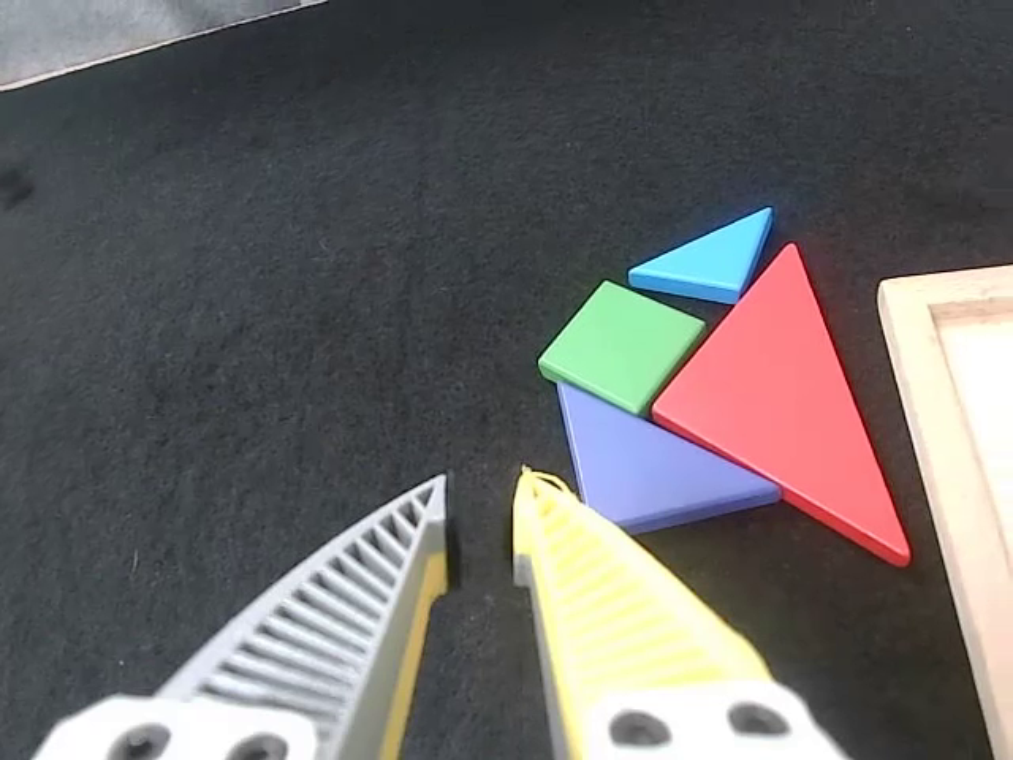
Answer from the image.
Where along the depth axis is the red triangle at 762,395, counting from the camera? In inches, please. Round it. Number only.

7

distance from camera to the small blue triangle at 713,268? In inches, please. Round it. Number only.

8

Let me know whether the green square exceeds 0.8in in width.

Yes

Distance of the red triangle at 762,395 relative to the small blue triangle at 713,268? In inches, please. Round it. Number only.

2

